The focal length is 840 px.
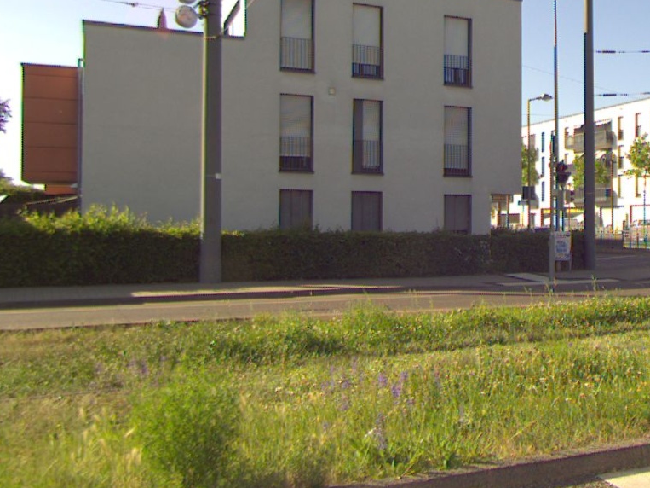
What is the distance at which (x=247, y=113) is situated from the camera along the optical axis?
25738mm

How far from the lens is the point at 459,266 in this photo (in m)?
23.8

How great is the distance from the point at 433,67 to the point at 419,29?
1.28 metres

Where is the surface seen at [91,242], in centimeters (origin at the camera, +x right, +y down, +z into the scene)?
(-514, -7, 2076)

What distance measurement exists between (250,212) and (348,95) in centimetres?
463

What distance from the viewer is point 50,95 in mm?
25351

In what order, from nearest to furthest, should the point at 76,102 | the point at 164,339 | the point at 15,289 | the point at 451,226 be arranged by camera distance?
the point at 164,339
the point at 15,289
the point at 451,226
the point at 76,102

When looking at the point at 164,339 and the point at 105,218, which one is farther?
the point at 105,218

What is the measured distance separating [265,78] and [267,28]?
1.45 m

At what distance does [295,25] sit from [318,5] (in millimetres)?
935

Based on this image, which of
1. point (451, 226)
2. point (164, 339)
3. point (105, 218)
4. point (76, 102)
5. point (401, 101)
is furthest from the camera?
point (401, 101)

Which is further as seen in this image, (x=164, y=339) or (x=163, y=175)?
(x=163, y=175)

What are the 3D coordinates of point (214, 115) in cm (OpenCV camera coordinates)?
(-258, -299, 2121)

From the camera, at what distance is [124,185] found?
81.4 feet

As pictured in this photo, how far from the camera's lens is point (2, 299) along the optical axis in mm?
16879

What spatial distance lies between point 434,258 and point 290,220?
4089 mm

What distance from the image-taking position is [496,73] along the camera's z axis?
28.2 meters

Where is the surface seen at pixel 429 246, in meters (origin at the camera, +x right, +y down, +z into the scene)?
(2.91, 0.09, 23.42)

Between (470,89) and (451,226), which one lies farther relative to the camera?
(470,89)

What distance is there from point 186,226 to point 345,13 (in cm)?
907

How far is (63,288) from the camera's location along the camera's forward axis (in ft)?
59.1

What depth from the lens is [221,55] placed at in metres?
25.5

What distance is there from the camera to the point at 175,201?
25210mm
